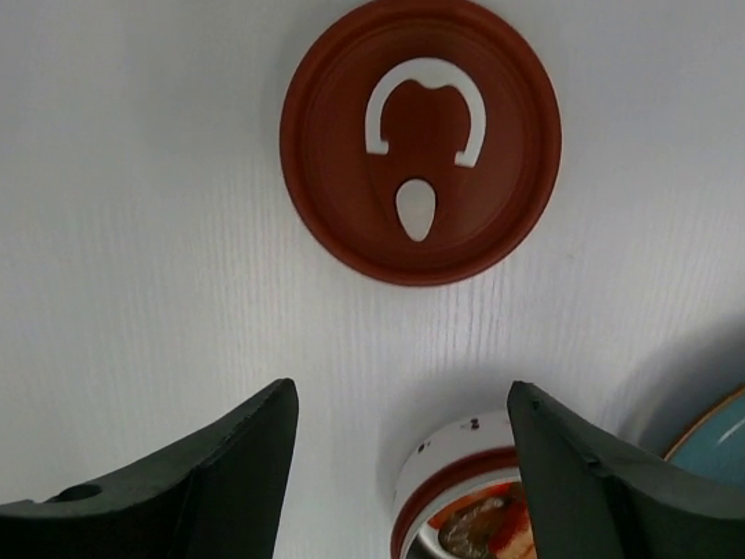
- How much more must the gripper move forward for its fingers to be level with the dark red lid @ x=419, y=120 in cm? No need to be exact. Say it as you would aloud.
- Eleven centimetres
